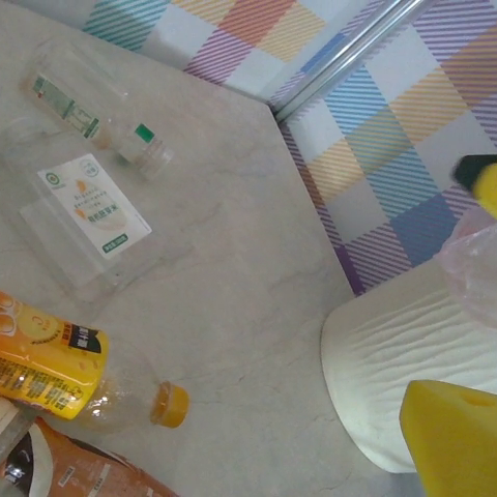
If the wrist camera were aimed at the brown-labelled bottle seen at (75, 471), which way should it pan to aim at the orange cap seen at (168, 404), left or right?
right
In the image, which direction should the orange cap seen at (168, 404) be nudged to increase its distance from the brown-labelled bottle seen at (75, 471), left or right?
right
